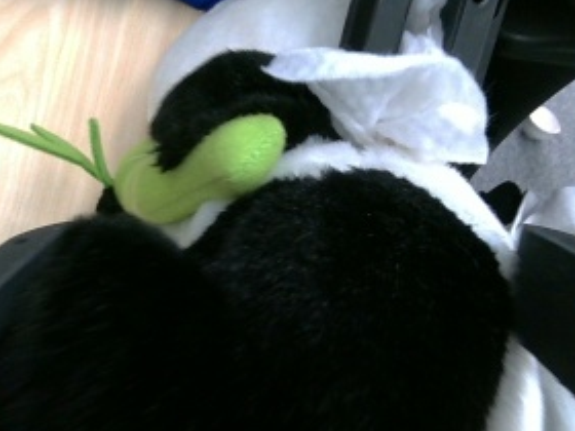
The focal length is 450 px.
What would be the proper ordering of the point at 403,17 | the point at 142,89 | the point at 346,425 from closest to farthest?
1. the point at 346,425
2. the point at 403,17
3. the point at 142,89

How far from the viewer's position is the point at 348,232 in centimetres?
8.4

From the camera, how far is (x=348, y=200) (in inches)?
3.83

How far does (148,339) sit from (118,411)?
10mm

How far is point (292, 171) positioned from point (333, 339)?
4.2 cm

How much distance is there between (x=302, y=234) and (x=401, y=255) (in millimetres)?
20

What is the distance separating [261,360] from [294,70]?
0.204 feet

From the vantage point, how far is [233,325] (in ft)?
0.229

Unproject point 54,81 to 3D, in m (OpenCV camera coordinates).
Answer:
(-0.129, -0.074, 0.235)

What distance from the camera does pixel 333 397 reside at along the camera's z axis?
68 mm

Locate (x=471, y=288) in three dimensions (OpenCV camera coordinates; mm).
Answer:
(33, 13, 84)

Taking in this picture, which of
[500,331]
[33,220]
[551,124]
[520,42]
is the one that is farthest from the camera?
[551,124]

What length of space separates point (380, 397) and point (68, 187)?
191 millimetres

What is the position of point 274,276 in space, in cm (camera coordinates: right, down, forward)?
(-0.3, 1.2, 8.7)

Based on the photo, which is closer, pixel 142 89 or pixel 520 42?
pixel 142 89

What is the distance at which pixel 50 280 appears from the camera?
68 millimetres

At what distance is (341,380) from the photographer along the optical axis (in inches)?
2.73

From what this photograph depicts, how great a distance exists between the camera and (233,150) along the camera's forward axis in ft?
0.321

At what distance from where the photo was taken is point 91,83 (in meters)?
0.243

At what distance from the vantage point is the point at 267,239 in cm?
9.2

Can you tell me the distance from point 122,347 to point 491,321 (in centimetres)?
6.6

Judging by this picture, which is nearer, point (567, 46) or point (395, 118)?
point (395, 118)

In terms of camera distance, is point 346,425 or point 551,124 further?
point 551,124
